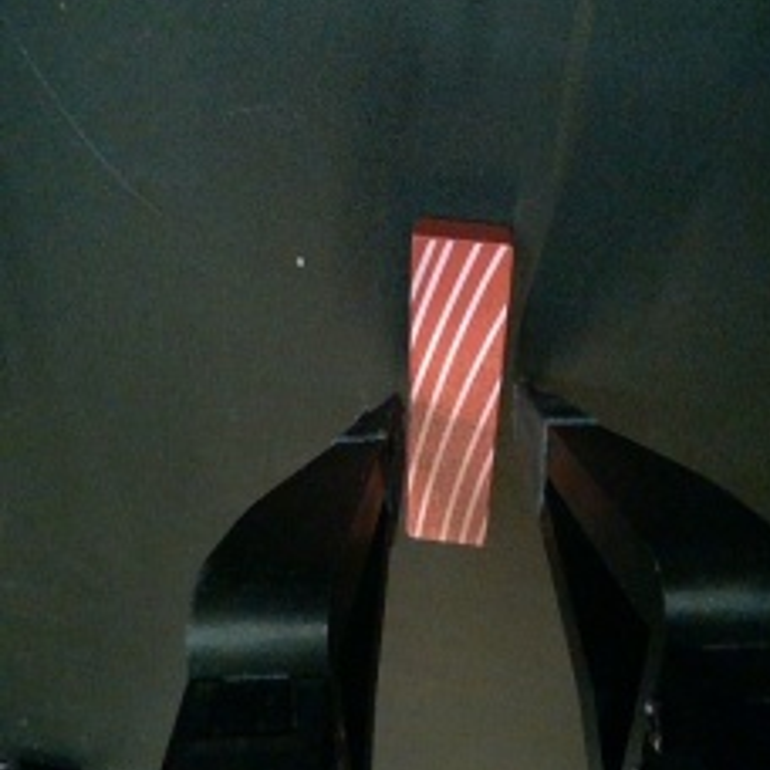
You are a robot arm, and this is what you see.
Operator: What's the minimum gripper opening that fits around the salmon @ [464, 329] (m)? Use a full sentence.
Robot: Edge to edge, the salmon @ [464, 329] spans 0.022 metres.
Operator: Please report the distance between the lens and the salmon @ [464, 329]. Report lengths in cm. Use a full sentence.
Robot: The camera is separated from the salmon @ [464, 329] by 12.6 centimetres.
